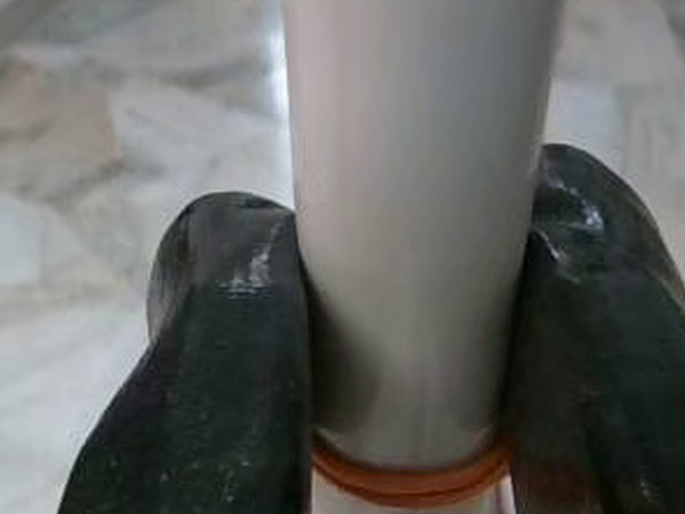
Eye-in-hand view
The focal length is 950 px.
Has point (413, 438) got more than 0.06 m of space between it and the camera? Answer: Yes.
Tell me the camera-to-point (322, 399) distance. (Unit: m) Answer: 0.087 m.
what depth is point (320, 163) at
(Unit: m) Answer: 0.074 m.
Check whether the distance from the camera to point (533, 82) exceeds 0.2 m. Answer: No.
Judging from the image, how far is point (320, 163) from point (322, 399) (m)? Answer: 0.024 m.
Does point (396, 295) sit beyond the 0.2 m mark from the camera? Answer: No.
